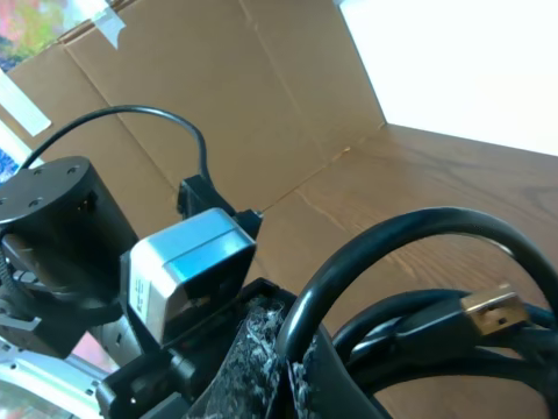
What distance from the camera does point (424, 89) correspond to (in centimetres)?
88.3

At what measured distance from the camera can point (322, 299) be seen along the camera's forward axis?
80 millimetres

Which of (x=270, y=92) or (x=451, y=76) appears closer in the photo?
(x=451, y=76)

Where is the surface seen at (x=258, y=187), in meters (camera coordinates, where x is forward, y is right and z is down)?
(1.044, -0.056, -0.059)

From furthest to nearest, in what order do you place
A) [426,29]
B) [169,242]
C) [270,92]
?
[270,92], [426,29], [169,242]

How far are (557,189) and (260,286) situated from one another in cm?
63.4

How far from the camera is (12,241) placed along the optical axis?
0.590 ft

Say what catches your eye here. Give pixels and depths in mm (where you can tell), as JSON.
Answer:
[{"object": "cardboard wall", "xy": [194, 105], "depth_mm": 907}, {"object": "gold USB plug", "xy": [496, 309]}]

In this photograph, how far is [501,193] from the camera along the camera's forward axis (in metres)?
0.678

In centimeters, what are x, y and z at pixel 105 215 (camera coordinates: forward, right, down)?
(19.5, -9.1, 0.3)

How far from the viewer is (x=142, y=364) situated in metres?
0.158

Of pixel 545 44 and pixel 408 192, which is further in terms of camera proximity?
pixel 408 192

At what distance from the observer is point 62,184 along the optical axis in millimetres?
187

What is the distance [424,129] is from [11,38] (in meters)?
0.959

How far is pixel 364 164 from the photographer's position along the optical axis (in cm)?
99.4

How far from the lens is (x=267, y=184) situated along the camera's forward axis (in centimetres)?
105.0

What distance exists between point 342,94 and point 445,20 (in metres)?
0.360

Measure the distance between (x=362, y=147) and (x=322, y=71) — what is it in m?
0.237
